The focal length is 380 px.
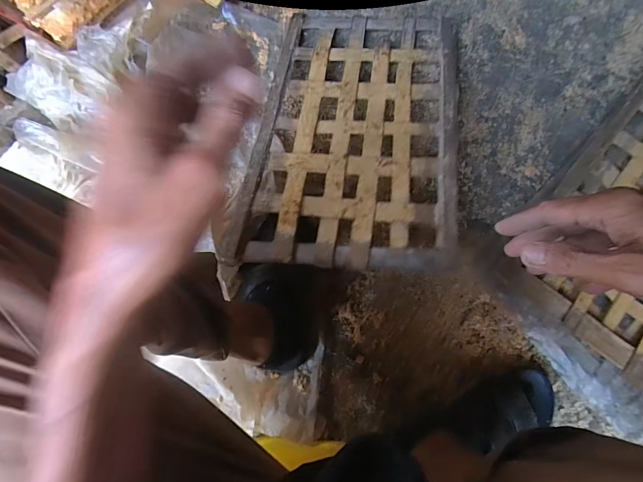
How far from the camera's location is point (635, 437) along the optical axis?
1.973 feet

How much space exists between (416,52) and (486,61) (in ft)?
0.489

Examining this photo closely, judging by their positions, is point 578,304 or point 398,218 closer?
point 398,218

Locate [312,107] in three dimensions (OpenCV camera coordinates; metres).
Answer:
(-0.015, -0.230, 0.657)

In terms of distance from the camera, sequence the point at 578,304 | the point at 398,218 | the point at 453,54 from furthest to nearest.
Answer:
the point at 453,54
the point at 578,304
the point at 398,218

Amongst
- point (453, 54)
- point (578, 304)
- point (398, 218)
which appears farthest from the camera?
point (453, 54)

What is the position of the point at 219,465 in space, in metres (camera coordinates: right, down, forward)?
(-0.095, 0.210, 0.360)

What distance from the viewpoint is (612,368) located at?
0.600 m

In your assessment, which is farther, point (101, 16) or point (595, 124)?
point (595, 124)

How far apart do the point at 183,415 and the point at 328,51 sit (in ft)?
2.075

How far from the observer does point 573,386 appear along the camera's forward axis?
24.10 inches

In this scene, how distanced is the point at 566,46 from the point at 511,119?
0.204m

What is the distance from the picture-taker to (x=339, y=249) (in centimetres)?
54.2

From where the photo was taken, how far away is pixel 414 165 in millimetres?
612

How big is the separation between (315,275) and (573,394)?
459 mm

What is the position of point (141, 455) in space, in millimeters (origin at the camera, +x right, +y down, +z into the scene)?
(-129, 155, 278)

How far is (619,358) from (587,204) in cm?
50.6

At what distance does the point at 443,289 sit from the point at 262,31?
24.00 inches

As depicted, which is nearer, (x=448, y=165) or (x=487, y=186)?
(x=448, y=165)

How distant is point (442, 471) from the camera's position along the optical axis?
1.508 feet

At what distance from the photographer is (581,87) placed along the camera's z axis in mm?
728

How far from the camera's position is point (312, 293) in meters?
0.631

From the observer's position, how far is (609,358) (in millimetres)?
603
